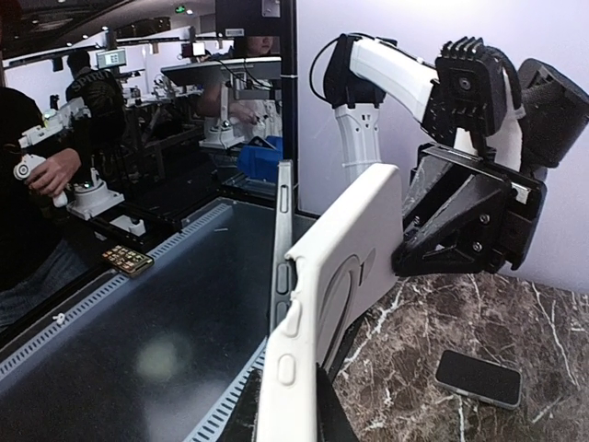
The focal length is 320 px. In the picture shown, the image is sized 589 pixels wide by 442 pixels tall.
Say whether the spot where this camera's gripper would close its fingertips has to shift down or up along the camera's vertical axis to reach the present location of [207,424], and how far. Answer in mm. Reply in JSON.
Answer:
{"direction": "down", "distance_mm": 215}

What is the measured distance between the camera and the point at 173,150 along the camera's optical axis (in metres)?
3.653

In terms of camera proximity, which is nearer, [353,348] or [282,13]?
[353,348]

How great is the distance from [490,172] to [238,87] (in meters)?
0.823

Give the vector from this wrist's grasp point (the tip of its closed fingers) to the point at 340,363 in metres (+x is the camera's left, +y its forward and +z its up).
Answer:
(-0.082, 0.351, -0.163)

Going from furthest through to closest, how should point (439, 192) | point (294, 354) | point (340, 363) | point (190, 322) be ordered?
point (190, 322) → point (340, 363) → point (439, 192) → point (294, 354)

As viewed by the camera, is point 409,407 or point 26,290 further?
point 26,290

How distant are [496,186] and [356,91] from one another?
352 mm

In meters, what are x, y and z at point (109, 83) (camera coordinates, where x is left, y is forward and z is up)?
(1.465, 2.177, 1.154)

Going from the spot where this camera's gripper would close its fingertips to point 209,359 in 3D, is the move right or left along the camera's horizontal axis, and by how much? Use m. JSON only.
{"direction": "left", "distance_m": 0.118}

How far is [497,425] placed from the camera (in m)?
0.309

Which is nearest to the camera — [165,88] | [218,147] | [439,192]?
[439,192]

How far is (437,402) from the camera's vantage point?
0.362m

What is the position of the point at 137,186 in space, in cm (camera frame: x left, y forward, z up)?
(155.6, 305.3, 37.2)

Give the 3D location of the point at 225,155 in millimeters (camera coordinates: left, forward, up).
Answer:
(261, 1318, 286)

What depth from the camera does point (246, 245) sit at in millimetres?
721

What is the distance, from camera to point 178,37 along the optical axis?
11.481 ft

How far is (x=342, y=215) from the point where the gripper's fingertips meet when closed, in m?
0.059

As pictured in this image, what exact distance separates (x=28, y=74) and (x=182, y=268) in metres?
3.041

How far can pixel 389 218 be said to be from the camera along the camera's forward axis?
13.6 cm

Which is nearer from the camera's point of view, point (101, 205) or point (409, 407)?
point (409, 407)

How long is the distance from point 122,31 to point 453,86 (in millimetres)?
5612

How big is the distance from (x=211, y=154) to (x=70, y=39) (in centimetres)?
507.2

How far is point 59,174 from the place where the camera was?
637 millimetres

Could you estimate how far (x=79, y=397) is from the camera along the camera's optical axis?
358 millimetres

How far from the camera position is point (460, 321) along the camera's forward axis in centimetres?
49.1

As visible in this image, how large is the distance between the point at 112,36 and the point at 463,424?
3889mm
